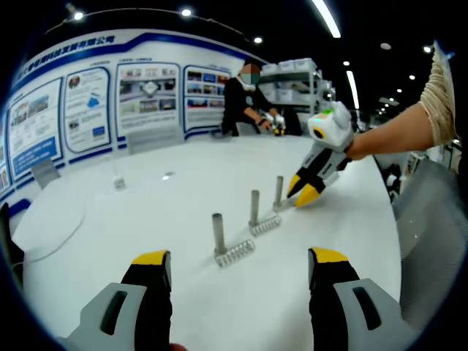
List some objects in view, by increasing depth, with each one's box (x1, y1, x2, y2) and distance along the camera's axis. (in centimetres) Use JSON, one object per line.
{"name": "metal rod", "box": [212, 213, 227, 254], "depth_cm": 18.0}
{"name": "metal spring", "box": [215, 239, 255, 268], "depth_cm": 18.2}
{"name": "metal rod", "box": [249, 190, 260, 225], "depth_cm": 21.8}
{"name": "metal spring", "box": [249, 215, 282, 237], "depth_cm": 23.4}
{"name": "metal rod", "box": [274, 176, 284, 208], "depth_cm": 27.2}
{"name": "gray chair", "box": [127, 126, 184, 154], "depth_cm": 89.6}
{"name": "gray chair", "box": [235, 122, 260, 136], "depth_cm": 147.9}
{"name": "white storage bin", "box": [294, 58, 317, 71], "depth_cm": 166.6}
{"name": "white storage bin", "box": [279, 60, 295, 71], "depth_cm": 191.5}
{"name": "white storage bin", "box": [295, 93, 312, 103], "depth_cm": 220.7}
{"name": "white storage bin", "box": [262, 64, 279, 75], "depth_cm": 222.2}
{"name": "white storage bin", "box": [277, 89, 295, 102], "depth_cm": 226.5}
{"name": "white storage bin", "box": [263, 89, 278, 102], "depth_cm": 245.4}
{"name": "white storage bin", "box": [259, 83, 276, 94], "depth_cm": 272.3}

